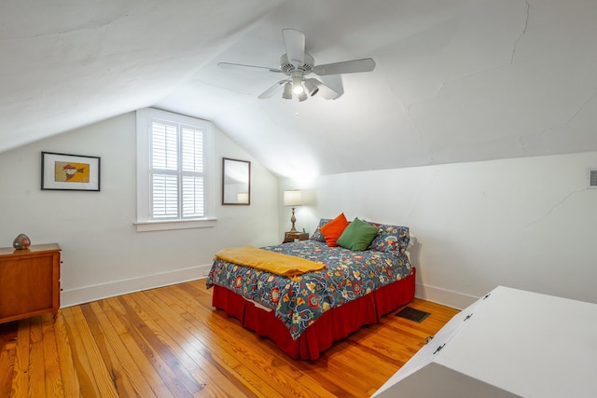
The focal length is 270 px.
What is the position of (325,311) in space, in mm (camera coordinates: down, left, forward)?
(884, -208, 2094)

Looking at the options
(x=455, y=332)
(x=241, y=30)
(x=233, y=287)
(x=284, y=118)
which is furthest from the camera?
(x=284, y=118)

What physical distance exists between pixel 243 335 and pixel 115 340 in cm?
111

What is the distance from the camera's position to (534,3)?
164 cm

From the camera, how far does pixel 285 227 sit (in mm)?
5242

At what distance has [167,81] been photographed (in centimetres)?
263

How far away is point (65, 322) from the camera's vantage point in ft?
8.93

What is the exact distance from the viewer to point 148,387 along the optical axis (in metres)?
1.76

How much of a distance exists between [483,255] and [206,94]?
3.77 meters

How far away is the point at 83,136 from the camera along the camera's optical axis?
328 centimetres

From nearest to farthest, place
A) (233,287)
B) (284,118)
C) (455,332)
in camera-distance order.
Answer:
(455,332), (233,287), (284,118)

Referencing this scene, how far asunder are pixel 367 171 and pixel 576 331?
9.68 feet

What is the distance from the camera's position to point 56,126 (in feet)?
8.58

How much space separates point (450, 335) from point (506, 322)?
262 mm

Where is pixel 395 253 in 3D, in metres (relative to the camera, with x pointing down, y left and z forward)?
(0.62, -1.12, 3.07)

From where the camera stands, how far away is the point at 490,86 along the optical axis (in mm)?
2225

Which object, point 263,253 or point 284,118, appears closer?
point 263,253

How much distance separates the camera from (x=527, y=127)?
2.39 metres

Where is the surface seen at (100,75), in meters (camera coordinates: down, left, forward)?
(-0.80, 1.27, 1.72)

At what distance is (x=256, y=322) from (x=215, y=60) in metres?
2.51

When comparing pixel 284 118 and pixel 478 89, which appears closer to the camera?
pixel 478 89

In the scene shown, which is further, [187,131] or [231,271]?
[187,131]

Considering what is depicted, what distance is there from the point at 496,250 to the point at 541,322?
1.89 metres
